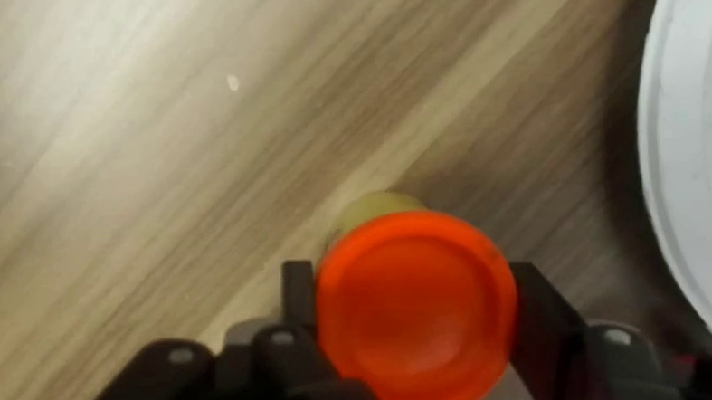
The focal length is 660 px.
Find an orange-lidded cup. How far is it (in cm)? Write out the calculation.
Location: (416, 282)
Edges: (318, 269), (509, 355)
Size in pixels = √((509 − 318)² + (355 − 269)²) = 209 px
Actual size ≈ 5.0 cm
Depth = focal length × actual size / size in pixels = 660 × 5.0 / 209 = 15.8 cm
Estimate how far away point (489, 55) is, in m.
0.191
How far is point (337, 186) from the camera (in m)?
0.203
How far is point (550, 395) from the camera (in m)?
0.137
